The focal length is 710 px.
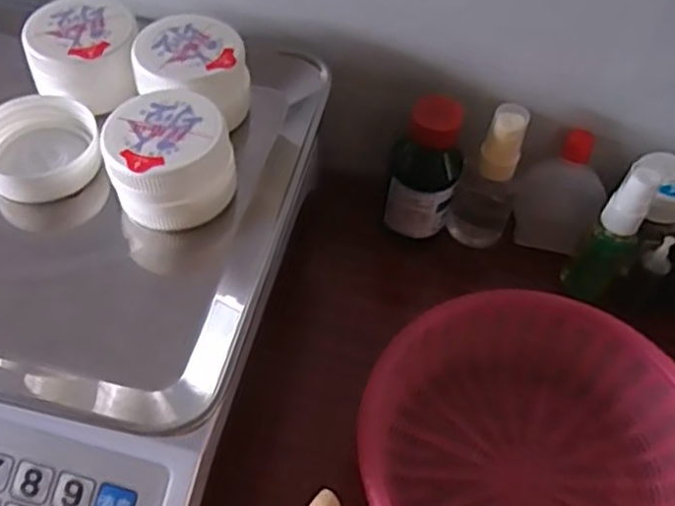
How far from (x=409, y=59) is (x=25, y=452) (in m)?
0.31

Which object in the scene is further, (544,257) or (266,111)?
(544,257)

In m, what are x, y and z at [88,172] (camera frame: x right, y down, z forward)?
(-0.123, -0.040, 0.346)

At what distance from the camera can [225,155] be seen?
333 mm

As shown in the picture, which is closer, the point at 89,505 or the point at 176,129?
the point at 89,505

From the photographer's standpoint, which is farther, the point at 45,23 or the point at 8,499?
the point at 45,23

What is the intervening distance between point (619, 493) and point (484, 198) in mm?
182

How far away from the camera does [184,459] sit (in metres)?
0.30

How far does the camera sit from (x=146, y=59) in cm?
35.4

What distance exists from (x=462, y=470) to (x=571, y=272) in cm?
14.3

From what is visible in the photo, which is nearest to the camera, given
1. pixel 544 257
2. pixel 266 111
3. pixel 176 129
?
pixel 176 129

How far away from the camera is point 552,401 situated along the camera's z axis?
0.40 m

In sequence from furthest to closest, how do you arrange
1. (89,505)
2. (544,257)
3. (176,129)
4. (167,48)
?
(544,257) → (167,48) → (176,129) → (89,505)

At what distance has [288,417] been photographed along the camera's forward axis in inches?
19.64

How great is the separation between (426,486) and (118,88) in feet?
0.85

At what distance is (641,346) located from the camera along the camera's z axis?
1.243 feet

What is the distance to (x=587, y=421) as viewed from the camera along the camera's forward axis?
40.1cm

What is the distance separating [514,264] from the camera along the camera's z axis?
0.47 m

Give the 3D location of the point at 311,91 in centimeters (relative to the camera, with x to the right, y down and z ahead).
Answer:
(-1.5, -9.0, 39.5)

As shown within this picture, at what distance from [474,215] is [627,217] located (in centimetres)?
9.3

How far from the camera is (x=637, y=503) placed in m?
0.37

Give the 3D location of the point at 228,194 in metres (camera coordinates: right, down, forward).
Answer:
(-0.053, -0.029, 0.346)

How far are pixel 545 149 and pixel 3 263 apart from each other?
31.8cm
